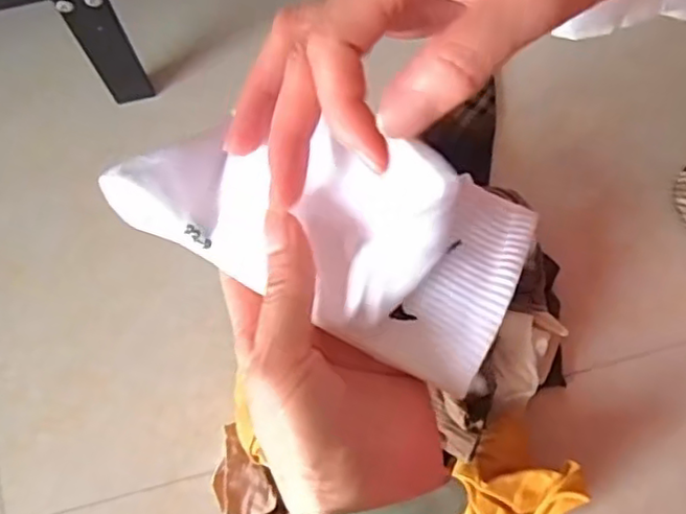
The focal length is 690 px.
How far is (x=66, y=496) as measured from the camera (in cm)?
46.6

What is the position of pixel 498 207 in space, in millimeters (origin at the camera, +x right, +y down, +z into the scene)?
(63, -20, 280)

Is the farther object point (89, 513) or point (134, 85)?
point (134, 85)

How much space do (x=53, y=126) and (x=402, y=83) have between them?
401 mm

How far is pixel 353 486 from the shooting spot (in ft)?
0.753

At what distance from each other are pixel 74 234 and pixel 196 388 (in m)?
0.148

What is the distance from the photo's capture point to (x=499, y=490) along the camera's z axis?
42.1 cm

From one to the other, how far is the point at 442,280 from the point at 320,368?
6.2 centimetres

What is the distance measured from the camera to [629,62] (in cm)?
53.7

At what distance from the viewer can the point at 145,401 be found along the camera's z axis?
488mm

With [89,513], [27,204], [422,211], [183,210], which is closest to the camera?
[422,211]

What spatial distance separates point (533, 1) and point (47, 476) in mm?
433

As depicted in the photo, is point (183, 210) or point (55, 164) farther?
point (55, 164)

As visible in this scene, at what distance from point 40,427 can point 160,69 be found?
281 millimetres

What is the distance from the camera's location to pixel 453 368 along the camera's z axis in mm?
265

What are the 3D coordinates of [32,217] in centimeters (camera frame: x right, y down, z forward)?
(-23.2, -2.9, 51.3)

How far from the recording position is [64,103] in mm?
535

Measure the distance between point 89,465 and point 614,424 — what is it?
366mm

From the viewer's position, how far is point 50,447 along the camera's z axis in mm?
474

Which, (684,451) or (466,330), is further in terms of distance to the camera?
(684,451)

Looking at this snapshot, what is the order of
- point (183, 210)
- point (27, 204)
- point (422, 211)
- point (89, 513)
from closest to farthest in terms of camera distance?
point (422, 211)
point (183, 210)
point (89, 513)
point (27, 204)

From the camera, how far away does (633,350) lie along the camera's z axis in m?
0.495

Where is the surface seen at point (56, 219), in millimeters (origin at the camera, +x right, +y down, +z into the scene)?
(-215, -28, 516)
